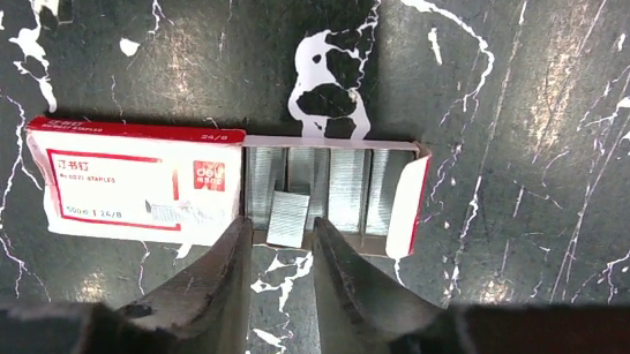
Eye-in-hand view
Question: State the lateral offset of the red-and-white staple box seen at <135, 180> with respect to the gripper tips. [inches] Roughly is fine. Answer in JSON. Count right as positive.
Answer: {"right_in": -2}

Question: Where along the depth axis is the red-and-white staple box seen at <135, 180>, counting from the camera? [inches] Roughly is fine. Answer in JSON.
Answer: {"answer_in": 6}

